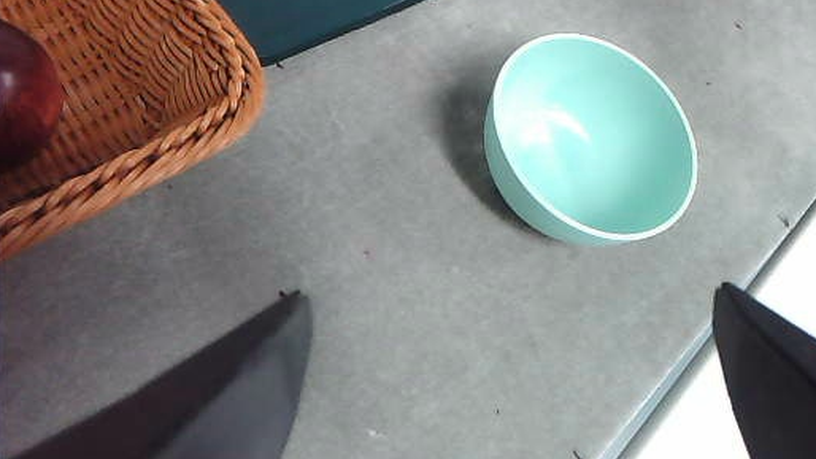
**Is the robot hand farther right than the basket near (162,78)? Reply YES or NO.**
YES

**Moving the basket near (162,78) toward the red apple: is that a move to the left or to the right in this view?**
left

